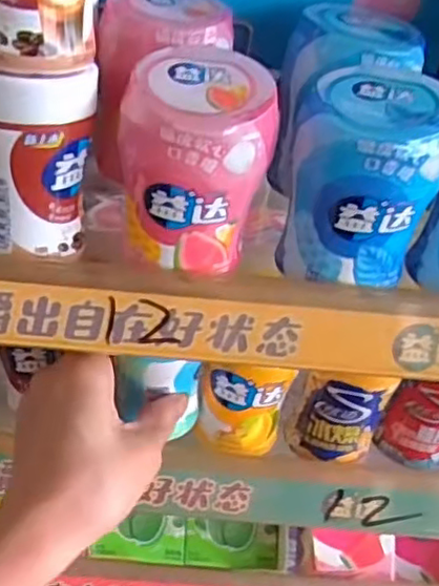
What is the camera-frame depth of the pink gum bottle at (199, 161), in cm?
28.2
